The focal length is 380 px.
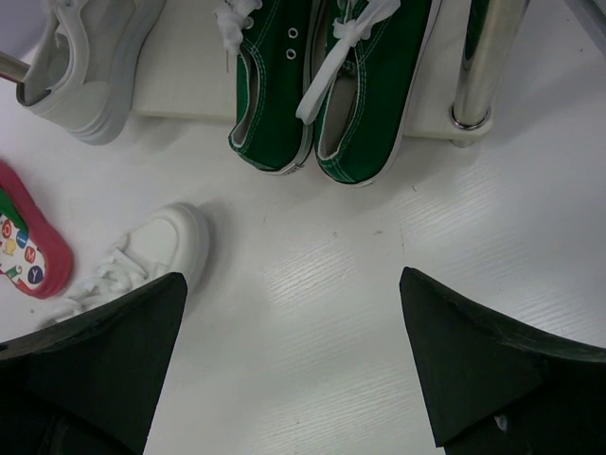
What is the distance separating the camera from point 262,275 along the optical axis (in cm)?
41.7

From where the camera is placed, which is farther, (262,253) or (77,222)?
(77,222)

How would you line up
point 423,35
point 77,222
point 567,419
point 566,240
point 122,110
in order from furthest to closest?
point 77,222
point 122,110
point 566,240
point 423,35
point 567,419

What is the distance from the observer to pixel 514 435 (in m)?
0.070

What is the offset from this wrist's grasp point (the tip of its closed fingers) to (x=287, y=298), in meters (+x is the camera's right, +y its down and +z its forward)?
(-0.014, 0.054, 0.257)

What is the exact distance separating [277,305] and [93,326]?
1.072ft

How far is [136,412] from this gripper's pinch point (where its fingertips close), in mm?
69

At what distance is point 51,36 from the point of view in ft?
1.141

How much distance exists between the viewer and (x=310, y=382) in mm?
393

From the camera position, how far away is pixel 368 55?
0.270m

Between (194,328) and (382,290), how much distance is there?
0.224 meters

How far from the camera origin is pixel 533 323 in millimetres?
333

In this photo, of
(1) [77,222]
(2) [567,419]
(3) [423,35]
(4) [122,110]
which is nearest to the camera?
(2) [567,419]

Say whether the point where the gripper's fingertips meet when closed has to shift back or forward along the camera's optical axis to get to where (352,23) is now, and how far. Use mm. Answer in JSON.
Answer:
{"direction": "forward", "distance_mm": 97}

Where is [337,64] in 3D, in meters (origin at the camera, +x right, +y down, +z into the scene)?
(0.023, -0.114, 0.256)

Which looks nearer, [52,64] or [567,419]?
[567,419]

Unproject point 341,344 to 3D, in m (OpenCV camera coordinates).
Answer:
(0.038, 0.118, 0.385)

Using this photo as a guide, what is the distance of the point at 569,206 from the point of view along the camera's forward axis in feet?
1.085

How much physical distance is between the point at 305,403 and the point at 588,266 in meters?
0.298

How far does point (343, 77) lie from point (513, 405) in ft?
0.837

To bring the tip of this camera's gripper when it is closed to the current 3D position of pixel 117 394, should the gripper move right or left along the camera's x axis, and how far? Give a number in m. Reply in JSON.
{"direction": "left", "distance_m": 0.043}

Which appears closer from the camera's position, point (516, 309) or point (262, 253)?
point (516, 309)

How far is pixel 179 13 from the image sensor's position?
39.3cm

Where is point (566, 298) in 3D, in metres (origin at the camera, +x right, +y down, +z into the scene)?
(0.231, 0.060, 0.327)

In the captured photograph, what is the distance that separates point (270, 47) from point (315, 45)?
0.047 m

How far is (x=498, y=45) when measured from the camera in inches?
7.30

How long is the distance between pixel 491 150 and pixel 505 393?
33.2 cm
